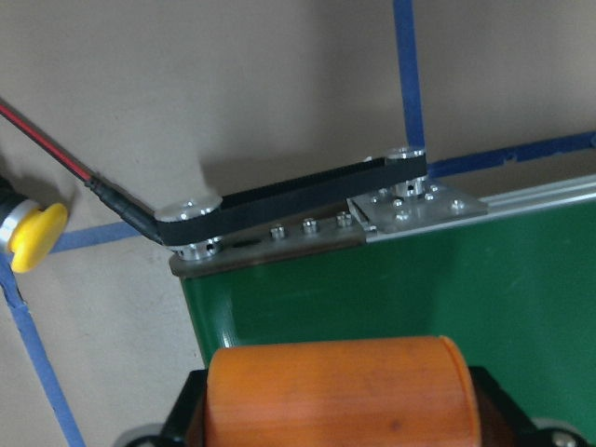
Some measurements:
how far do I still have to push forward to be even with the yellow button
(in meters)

It's 0.049 m.

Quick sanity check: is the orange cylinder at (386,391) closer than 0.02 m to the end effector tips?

Nope.

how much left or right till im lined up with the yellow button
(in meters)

Should be 0.137 m left.

